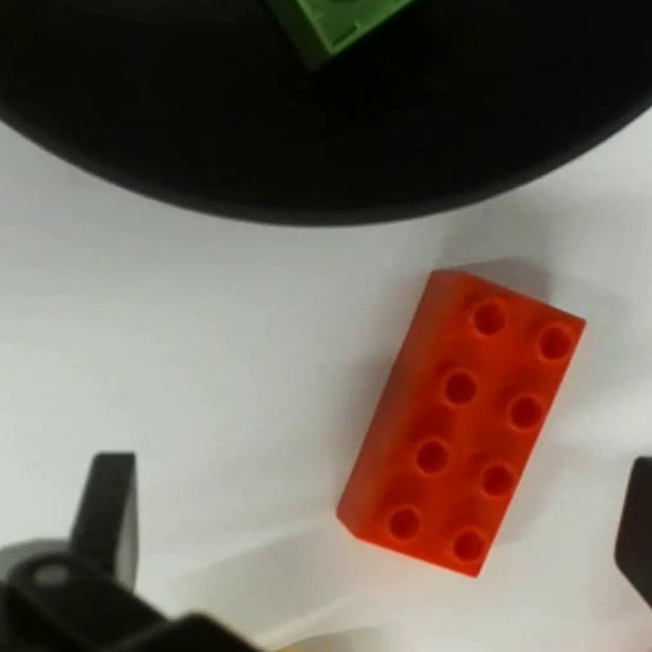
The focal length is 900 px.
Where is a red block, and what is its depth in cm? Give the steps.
Position in the image: (487, 348)
Endpoints: (402, 552), (511, 292)
Apparent size = sqrt((511 - 402)^2 + (552 - 292)^2) = 282 px
True size: about 6.1 cm
Depth = focal length * true size / apparent size = 900 * 6.1 / 282 = 19.5 cm
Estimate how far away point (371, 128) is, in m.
0.180
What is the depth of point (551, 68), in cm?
16.9
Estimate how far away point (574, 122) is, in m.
0.152
